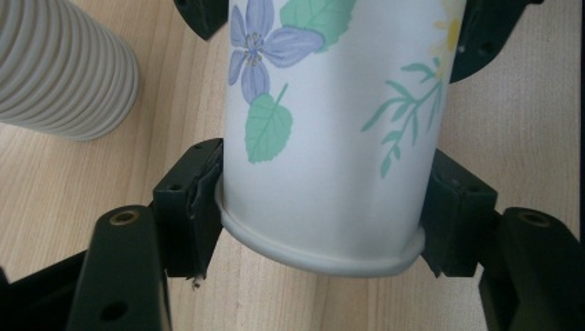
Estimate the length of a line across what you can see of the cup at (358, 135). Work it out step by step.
Actual size: about 4.7 cm
Edges: (226, 128), (436, 140)
Size in the image = sqrt((436 - 226)^2 + (140 - 128)^2) = 210 px
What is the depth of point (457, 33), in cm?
6.1
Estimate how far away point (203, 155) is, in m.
0.089
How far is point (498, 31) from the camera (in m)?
0.065
